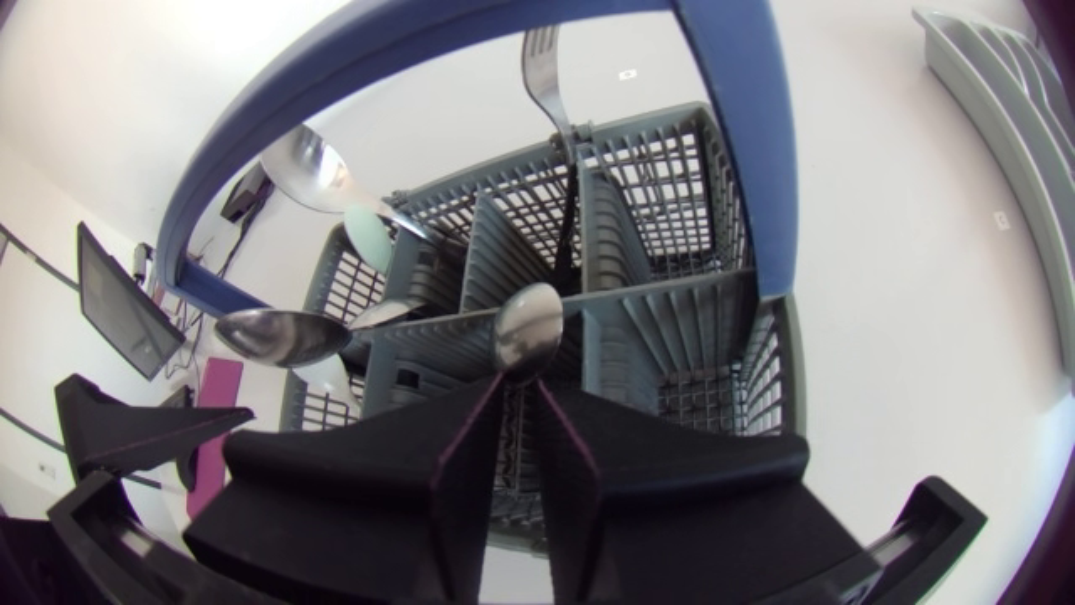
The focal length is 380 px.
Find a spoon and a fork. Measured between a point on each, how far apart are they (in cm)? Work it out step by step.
Spoon: pixel (526, 328), depth ≈ 10.4 cm
Fork: pixel (546, 76), depth ≈ 13.4 cm
Gap in the image plane ≈ 9.4 cm
Depth gap = 13.4 − 10.4 = 3.0 cm
Straight-line distance = √(gap in the image plane² + depth gap²) = √(9.4² + 3.0²) = 9.9 cm
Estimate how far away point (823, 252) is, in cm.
18.0
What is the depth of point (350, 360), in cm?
19.0
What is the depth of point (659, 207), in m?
0.16
